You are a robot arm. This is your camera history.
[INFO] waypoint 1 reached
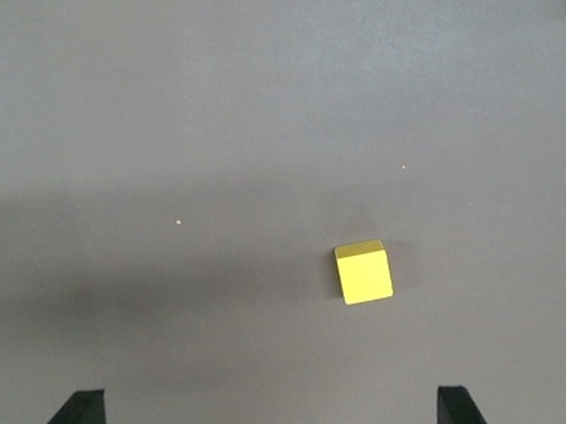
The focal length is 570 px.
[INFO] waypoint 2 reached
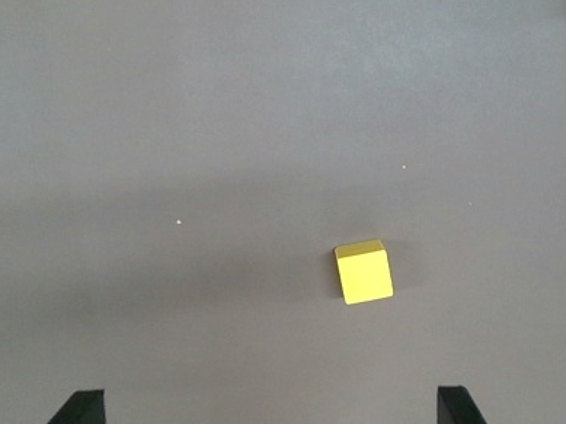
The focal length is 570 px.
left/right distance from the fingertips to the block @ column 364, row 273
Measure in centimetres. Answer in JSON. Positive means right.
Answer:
{"right_cm": 7.0}
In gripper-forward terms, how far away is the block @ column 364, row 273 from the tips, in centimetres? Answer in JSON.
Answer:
{"result_cm": 39.6}
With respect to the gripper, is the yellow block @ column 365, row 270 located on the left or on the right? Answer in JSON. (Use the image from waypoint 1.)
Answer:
{"result": "right"}
